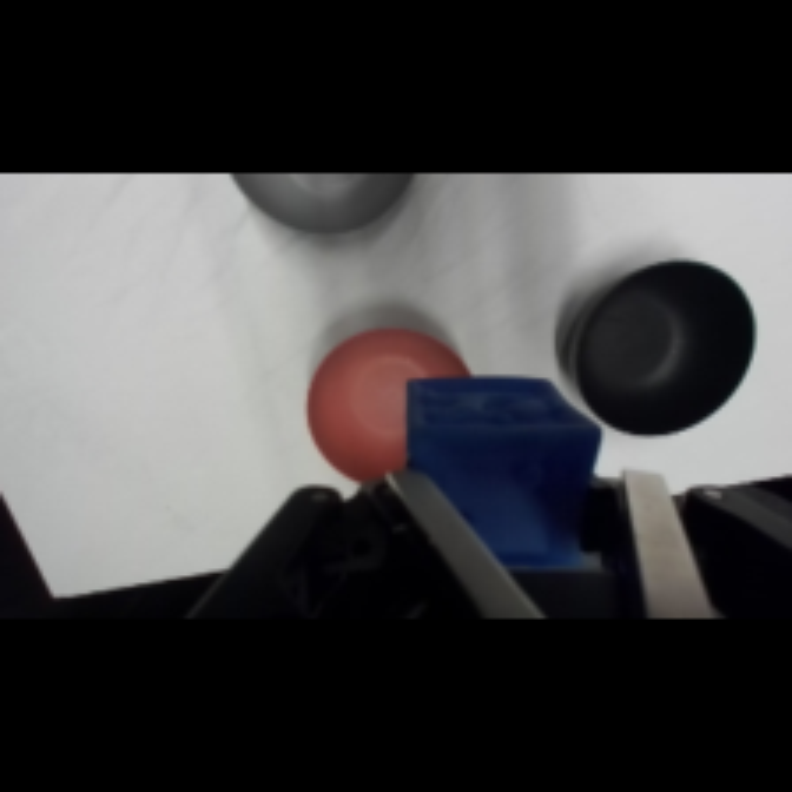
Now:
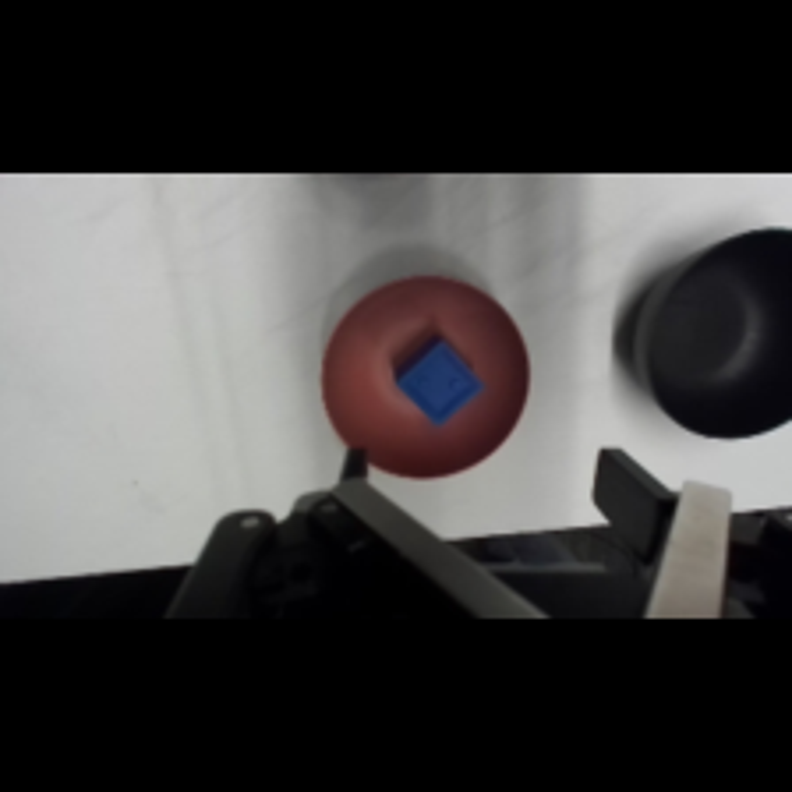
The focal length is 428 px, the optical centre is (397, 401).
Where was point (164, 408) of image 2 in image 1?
[185, 445]
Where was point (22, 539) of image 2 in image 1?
[81, 559]
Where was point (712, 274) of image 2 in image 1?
[635, 296]
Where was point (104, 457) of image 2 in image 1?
[140, 489]
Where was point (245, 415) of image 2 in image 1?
[251, 446]
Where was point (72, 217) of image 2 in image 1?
[97, 300]
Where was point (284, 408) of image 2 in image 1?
[283, 437]
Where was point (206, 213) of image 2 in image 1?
[204, 287]
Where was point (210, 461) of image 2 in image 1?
[226, 485]
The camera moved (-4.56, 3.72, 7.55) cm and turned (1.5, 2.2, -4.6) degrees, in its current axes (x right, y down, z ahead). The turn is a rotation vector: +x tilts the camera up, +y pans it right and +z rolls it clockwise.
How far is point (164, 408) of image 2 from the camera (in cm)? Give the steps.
Match in image 1: (185, 445)
Lens distortion: small
Without the rotation = (185, 445) rotated by (-1.5, -2.2, 4.6) degrees = (160, 439)
Shift in y = 439 - 408 = 31 px
Pixels from centre = 439 - 401 = 38 px
Depth = (focal length · move down - pixels from centre · move ahead) / shift = (428 · 3.72 - 38 · 7.55) / 31 = (1592.16 - 286.9) / 31 = 1305.26 / 31 = 42.1 cm
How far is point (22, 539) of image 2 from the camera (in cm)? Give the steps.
Match in image 1: (81, 559)
Lens distortion: small
Without the rotation = (81, 559) rotated by (-1.5, -2.2, 4.6) degrees = (39, 549)
Shift in x = 39 - 22 = 17 px
Pixels from centre = 39 - 397 = -358 px
Depth = (focal length · move right - pixels from centre · move ahead) / shift = (428 · (-4.56) - (-358) · 7.55) / 17 = (-1951.68 - (-2702.9)) / 17 = 751.22 / 17 = 44.2 cm
